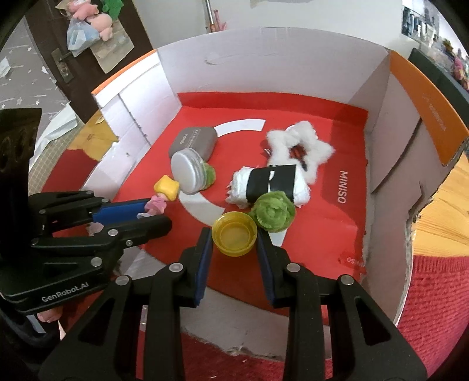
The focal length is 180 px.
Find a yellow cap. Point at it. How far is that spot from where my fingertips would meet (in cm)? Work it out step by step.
Where the fingertips would meet: pixel (234, 237), depth ≈ 12.9 cm
Yellow cap: pixel (235, 230), depth ≈ 12.2 cm
Forward = object depth - fingertip depth = 12.2 - 12.9 = -0.7 cm
Right of the fingertips ≈ 0.1 cm
Down from the fingertips ≈ -0.6 cm
Total distance = √(forward² + right² + down²) = √((-0.7)² + 0.1² + (-0.6)²) = 0.9 cm
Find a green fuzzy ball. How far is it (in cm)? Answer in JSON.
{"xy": [272, 212], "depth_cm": 11.0}
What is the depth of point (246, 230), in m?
0.12
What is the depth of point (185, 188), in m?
0.16
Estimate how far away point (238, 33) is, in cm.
14.0
